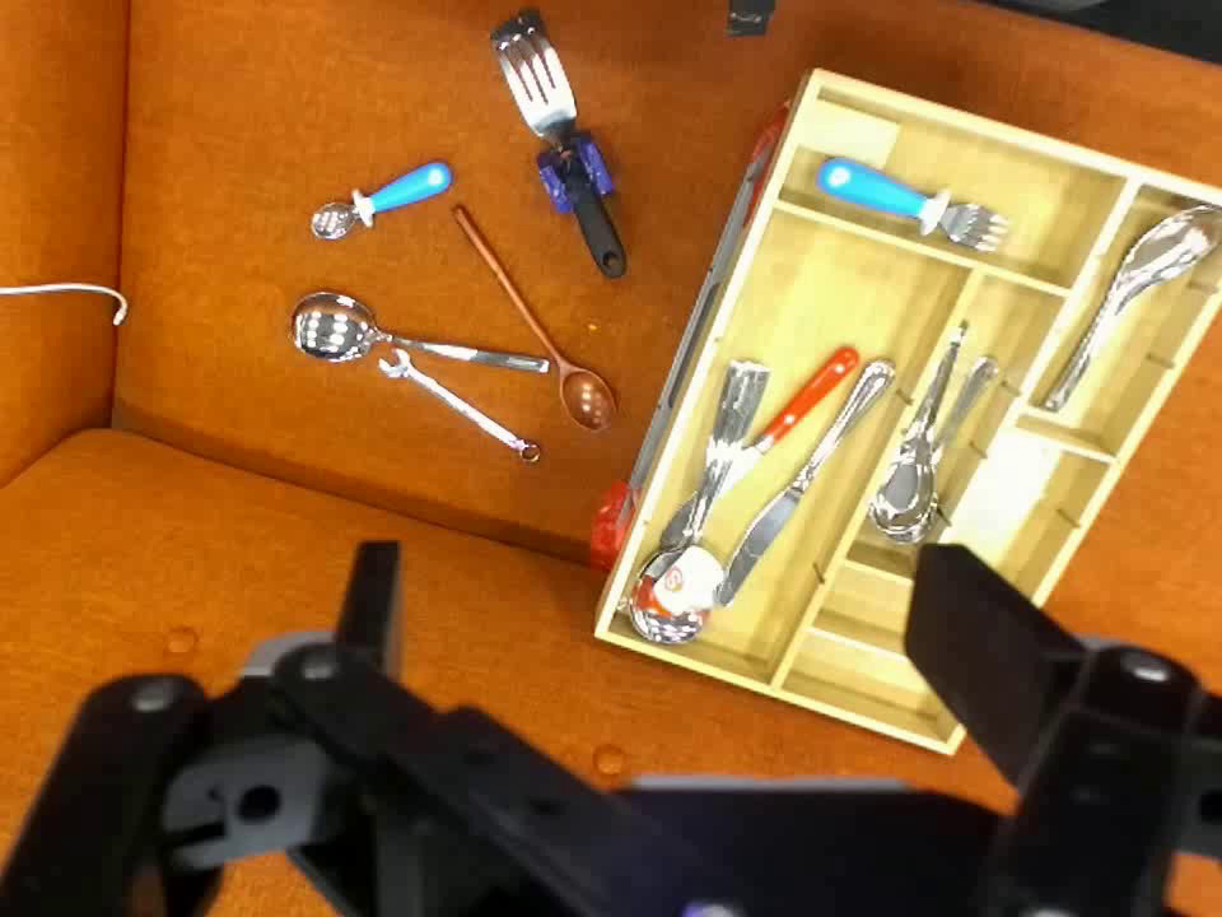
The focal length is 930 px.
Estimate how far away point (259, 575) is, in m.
0.817
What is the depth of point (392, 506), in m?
0.917
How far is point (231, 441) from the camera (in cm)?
91.9
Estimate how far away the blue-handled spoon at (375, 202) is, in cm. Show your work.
Actual span ≈ 13.3 cm
Opposite edges: (312, 228), (450, 172)
Span in the image = √((450 − 312)² + (228 − 172)²) = 149 px
Depth = focal length × actual span ÷ span in the image = 930 × 13.3 ÷ 149 = 83.0 cm
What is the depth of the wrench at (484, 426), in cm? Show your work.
Actual span ≈ 16.0 cm
Opposite edges: (395, 363), (534, 461)
Span in the image = √((534 − 395)² + (461 − 363)²) = 170 px
Depth = focal length × actual span ÷ span in the image = 930 × 16.0 ÷ 170 = 87.5 cm
